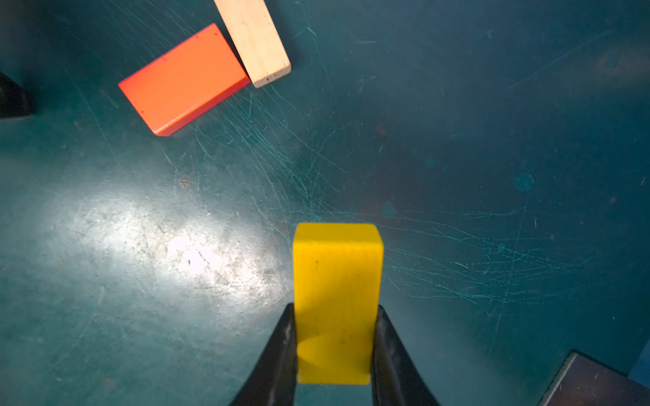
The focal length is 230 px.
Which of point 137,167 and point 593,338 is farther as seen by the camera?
point 593,338

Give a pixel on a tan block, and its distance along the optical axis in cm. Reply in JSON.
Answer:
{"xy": [253, 38], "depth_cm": 12.8}

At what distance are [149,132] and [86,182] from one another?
47 mm

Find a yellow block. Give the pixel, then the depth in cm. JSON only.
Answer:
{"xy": [337, 268], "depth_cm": 7.2}

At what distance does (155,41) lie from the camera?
0.439 ft

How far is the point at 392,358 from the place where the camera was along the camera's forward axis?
68mm

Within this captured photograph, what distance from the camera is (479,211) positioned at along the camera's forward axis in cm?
18.7

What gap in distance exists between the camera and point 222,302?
0.162 meters

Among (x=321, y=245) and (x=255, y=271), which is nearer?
(x=321, y=245)

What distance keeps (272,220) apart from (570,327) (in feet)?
0.992

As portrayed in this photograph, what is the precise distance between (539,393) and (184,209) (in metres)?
0.365

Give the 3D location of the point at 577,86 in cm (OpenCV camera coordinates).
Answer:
(20.8, -8.5, 18.5)

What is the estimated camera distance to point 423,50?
160 millimetres

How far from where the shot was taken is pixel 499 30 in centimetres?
16.7

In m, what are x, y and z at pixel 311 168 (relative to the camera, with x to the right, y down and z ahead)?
(-0.008, -0.019, 0.159)

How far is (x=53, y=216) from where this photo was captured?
138 millimetres

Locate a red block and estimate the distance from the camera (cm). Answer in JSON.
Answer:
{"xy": [183, 78], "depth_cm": 12.6}

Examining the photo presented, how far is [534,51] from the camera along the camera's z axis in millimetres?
174

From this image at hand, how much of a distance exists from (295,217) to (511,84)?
0.627 ft

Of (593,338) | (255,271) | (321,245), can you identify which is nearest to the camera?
(321,245)
